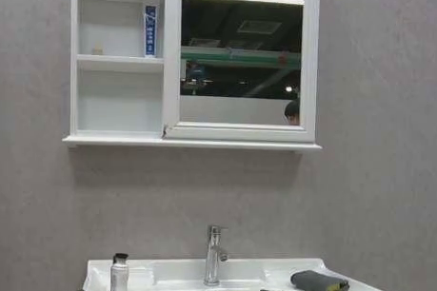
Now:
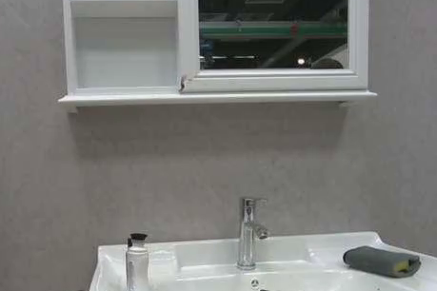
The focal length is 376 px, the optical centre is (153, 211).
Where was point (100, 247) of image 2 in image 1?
[89, 261]
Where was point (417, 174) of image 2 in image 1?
[357, 212]
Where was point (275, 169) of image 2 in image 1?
[240, 202]
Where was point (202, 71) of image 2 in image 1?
[181, 122]
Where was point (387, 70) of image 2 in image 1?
[335, 126]
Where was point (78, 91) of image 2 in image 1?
[79, 132]
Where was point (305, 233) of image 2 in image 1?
[262, 257]
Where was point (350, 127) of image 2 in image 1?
[303, 171]
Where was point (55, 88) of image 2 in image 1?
[59, 127]
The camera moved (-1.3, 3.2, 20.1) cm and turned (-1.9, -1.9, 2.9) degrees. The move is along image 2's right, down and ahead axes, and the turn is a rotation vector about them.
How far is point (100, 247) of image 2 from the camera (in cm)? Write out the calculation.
Match in image 1: (89, 261)
Lens distortion: small
Corrected for the turn = (89, 261) rotated by (1.9, 1.9, -2.9) degrees = (104, 251)
Shift in x = 104 - 100 = 4 px, too small to triangulate
Estimated depth ≈ 102.9 cm
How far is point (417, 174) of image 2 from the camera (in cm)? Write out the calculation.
Match in image 1: (357, 212)
Lens distortion: small
Corrected for the turn = (357, 212) rotated by (1.9, 1.9, -2.9) degrees = (373, 189)
Shift in x = 373 - 417 = -44 px
Pixels from centre = 373 - 153 = 220 px
Depth = (focal length · move right - pixels from centre · move ahead) / shift = (376 · (-1.3) - 220 · 20.1) / (-44) = (-488.8 - 4422) / (-44) = -4910.8 / (-44) = 111.6 cm
